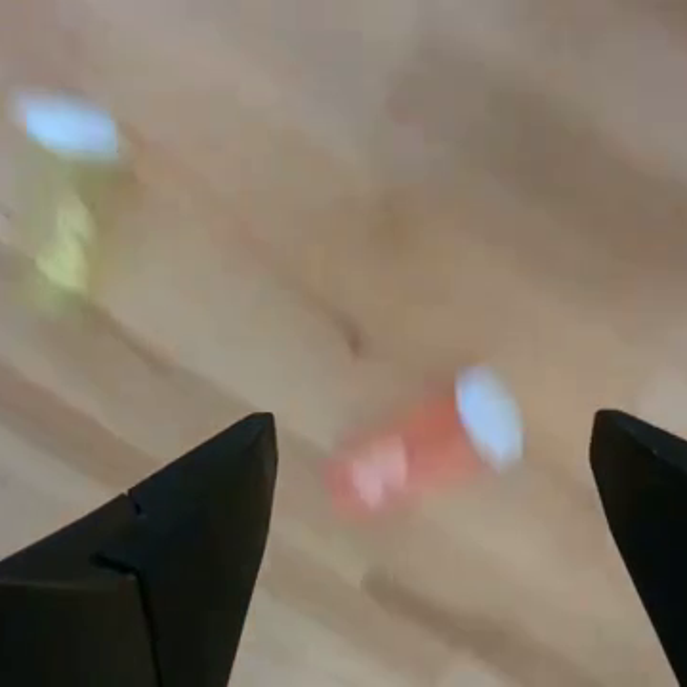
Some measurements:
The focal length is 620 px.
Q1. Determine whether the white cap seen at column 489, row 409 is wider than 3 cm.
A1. No.

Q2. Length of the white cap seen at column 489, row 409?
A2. 3.6 cm.

